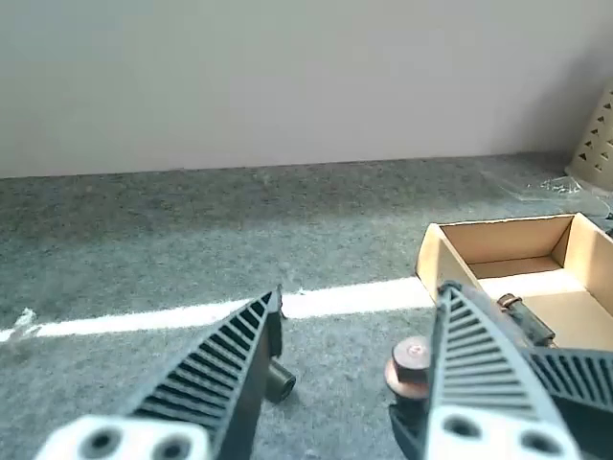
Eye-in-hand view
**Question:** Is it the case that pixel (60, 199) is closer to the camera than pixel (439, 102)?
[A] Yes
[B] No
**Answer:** A

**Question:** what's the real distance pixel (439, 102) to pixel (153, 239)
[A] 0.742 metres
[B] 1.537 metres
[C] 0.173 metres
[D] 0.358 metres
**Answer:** D

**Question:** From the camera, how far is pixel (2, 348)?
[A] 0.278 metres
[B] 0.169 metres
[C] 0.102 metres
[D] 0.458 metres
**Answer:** A

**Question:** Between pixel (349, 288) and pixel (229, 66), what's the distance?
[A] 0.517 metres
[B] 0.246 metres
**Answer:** B

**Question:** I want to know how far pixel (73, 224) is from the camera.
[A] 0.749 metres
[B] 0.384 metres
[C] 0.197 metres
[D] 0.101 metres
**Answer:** B

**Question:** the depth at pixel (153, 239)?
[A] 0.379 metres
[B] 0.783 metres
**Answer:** A

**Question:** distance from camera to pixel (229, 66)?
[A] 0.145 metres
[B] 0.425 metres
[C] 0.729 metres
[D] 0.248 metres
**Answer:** B

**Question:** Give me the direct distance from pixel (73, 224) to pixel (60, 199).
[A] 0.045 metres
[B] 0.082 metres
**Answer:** A

